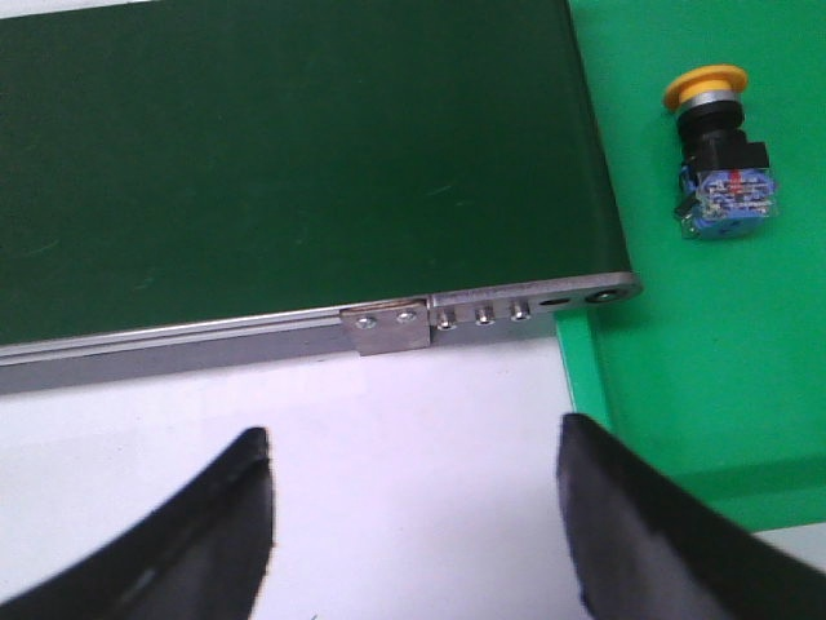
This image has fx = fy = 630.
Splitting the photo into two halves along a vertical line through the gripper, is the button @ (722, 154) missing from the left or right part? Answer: left
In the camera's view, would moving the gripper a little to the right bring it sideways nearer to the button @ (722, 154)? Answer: yes
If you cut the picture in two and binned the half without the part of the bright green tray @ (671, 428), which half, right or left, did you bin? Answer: left
